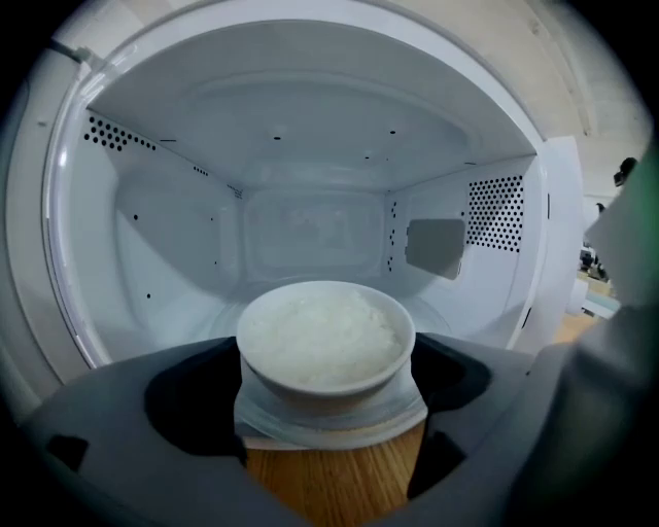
Prompt: From where the camera stands, is the point at [393, 217] or the point at [226, 282] closer?
Response: point at [226, 282]

Prompt: Is the point at [382, 207] more distant from the camera than 14 cm? Yes or no?
Response: Yes

Prompt: Given 6 cm, is the point at [425, 344] nearer the camera than that? Yes or no?
Response: No

Prompt: Tell me: the point at [230, 187] or the point at [227, 325], which is nearer the camera?
Response: point at [227, 325]

